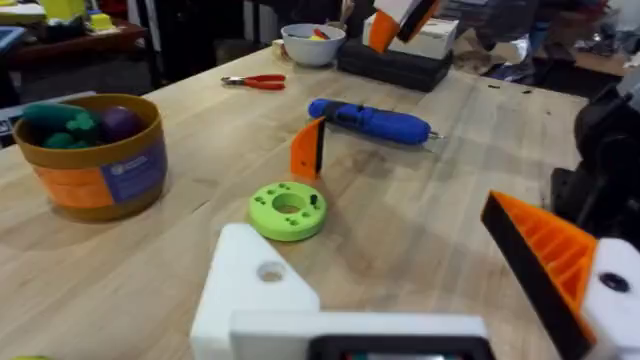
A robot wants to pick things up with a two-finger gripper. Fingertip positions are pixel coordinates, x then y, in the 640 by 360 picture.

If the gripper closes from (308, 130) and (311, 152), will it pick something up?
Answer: Yes

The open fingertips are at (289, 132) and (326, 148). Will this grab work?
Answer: Yes

